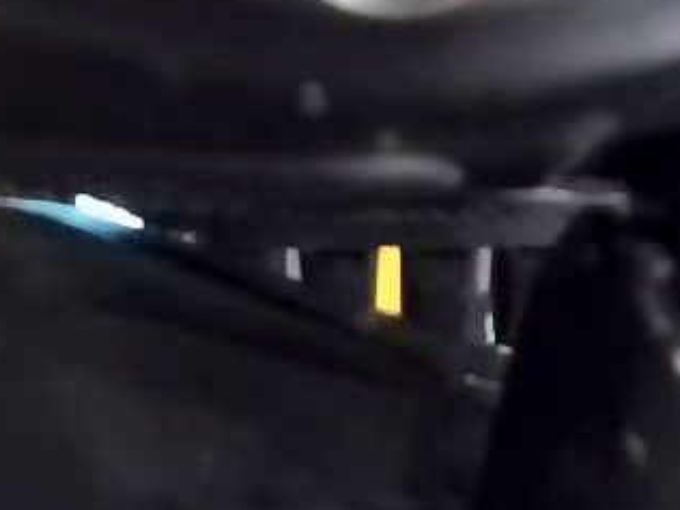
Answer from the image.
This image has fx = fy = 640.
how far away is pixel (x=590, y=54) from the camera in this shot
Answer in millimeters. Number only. 45
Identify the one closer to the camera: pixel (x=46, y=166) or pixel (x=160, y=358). pixel (x=46, y=166)
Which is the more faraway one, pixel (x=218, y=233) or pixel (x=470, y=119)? pixel (x=218, y=233)
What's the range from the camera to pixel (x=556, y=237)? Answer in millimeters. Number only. 61
